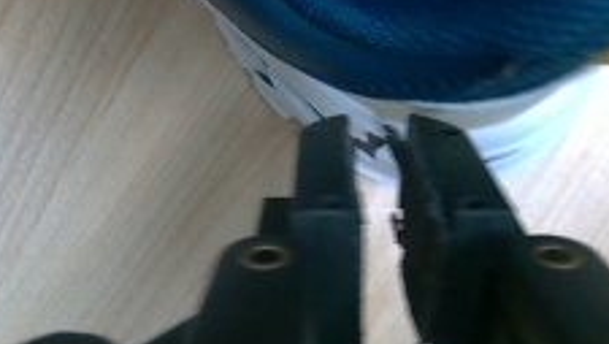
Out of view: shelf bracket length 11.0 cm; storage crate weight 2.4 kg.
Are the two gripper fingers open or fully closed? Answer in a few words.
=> Slightly open
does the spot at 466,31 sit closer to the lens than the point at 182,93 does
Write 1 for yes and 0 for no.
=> 1
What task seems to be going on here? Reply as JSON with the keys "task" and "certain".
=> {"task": "moving the gripper close to an object on a surface, perhaps to grasp it", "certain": false}
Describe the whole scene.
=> A black two-fingered gripper reaches over a light, wood-grained surface. Beyond its fingertips is something with a rounded blue upper part and a white lower part with dark marks. The view is close up and rather blurry.
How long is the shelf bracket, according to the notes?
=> The shelf bracket is 11.0 cm long.
